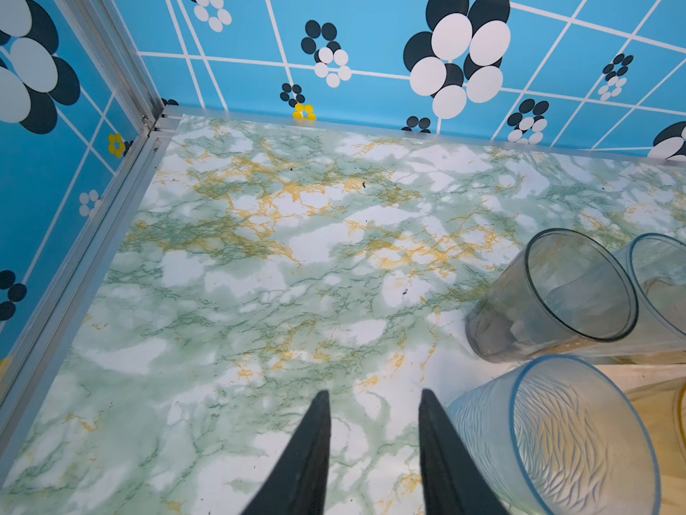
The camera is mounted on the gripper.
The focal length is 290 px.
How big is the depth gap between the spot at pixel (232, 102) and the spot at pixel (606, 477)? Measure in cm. Roughly 30.3 cm farther from the camera.
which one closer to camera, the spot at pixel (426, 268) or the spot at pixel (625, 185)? I'd say the spot at pixel (426, 268).
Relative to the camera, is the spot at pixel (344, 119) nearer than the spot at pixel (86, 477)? nope
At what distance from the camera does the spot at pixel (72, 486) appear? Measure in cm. Roughly 25.7 cm from the viewpoint.
